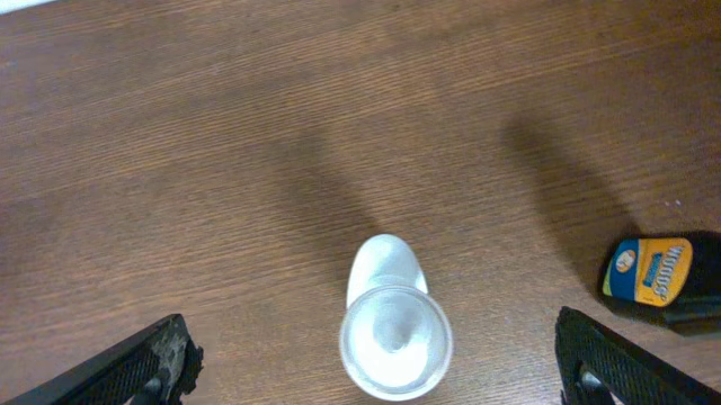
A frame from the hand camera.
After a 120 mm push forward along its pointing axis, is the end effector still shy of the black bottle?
no
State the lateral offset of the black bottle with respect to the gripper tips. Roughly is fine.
147 mm to the right
